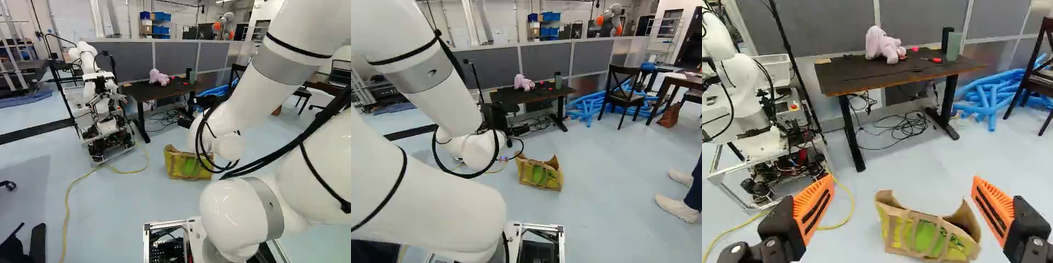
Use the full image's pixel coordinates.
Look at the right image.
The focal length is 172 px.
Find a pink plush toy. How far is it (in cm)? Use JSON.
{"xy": [881, 45], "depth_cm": 104.2}
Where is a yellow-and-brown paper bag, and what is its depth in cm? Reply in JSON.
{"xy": [912, 238], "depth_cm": 78.9}
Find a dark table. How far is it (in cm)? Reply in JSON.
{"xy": [843, 77], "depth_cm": 92.2}
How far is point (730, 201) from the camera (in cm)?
110.3
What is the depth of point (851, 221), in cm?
101.1
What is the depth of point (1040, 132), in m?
1.60
